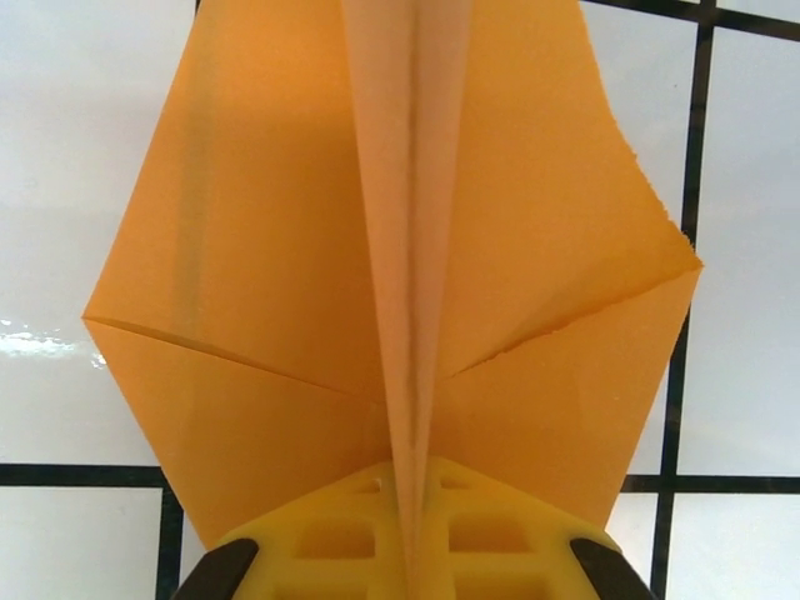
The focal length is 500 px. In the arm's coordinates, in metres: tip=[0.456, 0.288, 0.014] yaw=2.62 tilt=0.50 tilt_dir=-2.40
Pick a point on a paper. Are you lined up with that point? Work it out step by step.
Paper: pixel (395, 225)
Where the gripper would land: (410, 487)
Error right in the picture ≈ -0.003 m
Error up in the picture ≈ 0.048 m
Picture right, in the arm's axes = (cos(yaw), sin(yaw)) = (cos(2.62), sin(2.62)) = (-0.867, 0.498)
Picture up, in the arm's axes = (-sin(yaw), cos(yaw)) = (-0.498, -0.867)
Move = error right × picture right + error up × picture up = -0.003 × (-0.867, 0.498) + 0.048 × (-0.498, -0.867) = (-0.021, -0.043) m
New position = tip + move = (0.456, 0.288) + (-0.021, -0.043) = (0.435, 0.245) m
Distance to move = √((-0.021)² + (-0.043)²) = 0.048 m
Lined up (within 0.02 m)? 0.048 ≥ 0.02, so no
